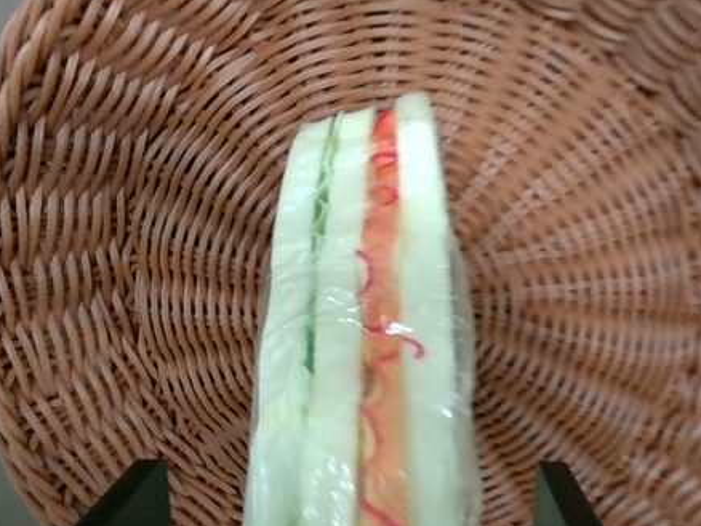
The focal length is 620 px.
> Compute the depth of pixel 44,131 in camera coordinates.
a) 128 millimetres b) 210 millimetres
b
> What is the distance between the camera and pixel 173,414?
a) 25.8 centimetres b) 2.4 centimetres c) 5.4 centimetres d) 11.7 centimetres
a
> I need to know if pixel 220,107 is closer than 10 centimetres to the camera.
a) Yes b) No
b
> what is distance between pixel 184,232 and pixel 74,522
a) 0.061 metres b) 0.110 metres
b
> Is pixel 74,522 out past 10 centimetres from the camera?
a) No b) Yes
b
